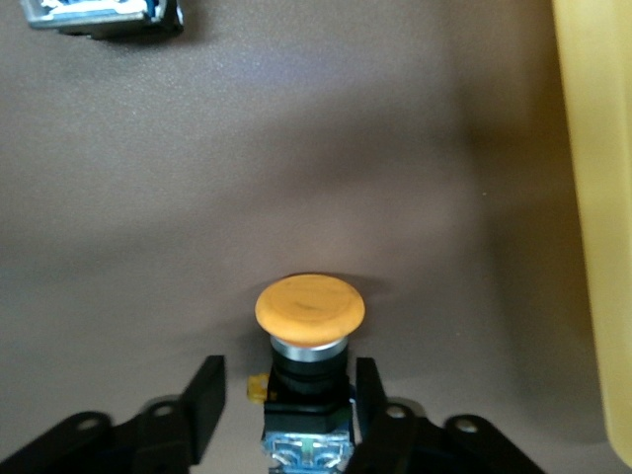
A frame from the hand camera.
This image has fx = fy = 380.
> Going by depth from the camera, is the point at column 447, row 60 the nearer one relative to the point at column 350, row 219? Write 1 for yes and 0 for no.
1
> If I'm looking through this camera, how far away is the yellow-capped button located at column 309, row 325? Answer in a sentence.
I'd say 5.1 inches.
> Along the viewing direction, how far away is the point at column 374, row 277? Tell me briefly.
Looks like 5.9 inches.
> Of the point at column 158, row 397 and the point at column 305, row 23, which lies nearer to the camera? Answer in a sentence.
The point at column 305, row 23 is the nearer one.
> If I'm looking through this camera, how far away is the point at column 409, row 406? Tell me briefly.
Somewhere near 4.6 inches.
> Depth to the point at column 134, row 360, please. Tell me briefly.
6.6 inches.
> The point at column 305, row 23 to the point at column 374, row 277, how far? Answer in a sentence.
It comes to 3.7 inches.
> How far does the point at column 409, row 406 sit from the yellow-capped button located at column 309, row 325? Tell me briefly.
Somewhere around 1.6 inches.
